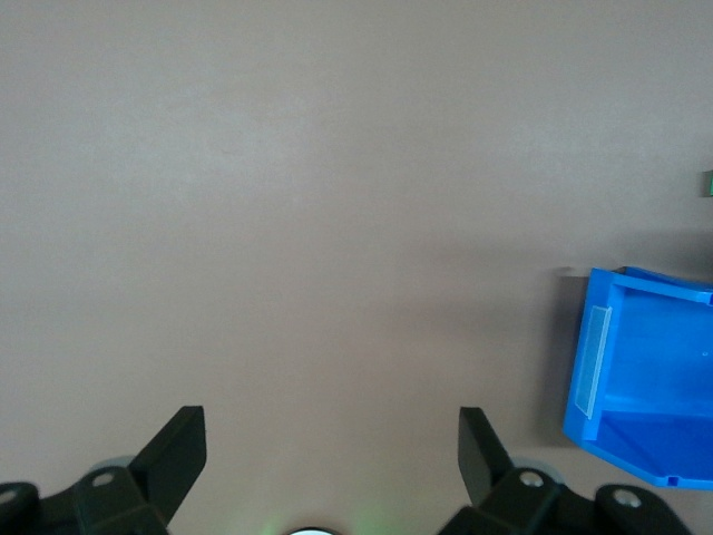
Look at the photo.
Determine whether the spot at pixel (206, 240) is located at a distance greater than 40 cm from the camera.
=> yes
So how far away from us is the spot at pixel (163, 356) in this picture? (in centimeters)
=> 64.2 cm
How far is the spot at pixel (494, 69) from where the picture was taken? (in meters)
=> 0.561 m
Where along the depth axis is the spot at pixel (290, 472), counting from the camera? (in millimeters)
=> 674 mm
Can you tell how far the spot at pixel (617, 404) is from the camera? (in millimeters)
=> 643 mm
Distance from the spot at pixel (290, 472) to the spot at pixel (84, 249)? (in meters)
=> 0.453 m
